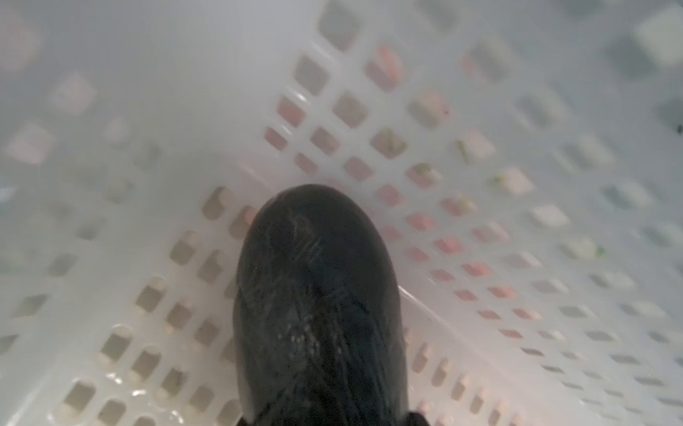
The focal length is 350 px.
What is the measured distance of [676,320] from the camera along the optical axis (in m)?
0.078

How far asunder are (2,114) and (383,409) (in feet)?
0.267

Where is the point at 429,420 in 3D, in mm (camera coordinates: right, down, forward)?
(32, 71, 127)

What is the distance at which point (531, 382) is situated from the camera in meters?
0.138

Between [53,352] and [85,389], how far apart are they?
0.043 ft

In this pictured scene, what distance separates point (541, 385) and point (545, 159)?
0.111 meters

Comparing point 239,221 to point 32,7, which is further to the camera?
point 239,221

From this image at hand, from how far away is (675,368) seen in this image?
0.089 metres

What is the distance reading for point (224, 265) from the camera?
10.5cm

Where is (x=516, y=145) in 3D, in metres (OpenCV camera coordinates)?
(0.032, -0.011, 0.065)

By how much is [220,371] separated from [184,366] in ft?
0.036

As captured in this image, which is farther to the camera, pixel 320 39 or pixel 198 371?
pixel 198 371

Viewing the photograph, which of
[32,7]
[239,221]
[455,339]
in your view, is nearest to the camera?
[32,7]

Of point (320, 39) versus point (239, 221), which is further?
point (239, 221)

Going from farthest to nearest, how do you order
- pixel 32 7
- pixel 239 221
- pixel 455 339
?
pixel 455 339, pixel 239 221, pixel 32 7

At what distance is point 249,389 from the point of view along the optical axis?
7.4 centimetres

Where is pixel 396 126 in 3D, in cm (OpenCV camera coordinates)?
(1.1, -1.6, 7.2)

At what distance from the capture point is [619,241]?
0.071 metres

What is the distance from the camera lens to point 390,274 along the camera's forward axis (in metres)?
0.081

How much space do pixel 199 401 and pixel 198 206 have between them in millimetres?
55

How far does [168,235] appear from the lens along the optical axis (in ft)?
0.326

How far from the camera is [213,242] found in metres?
0.103
